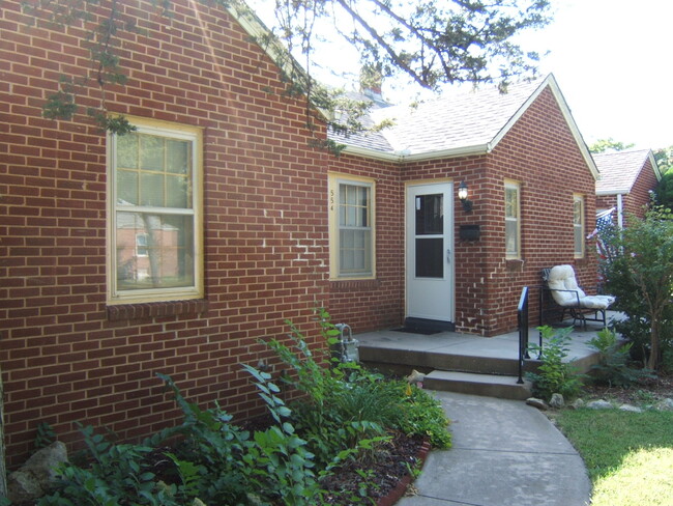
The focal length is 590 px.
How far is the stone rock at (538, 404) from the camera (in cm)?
667.6
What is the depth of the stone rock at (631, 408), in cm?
665.6
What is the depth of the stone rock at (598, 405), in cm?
671.5
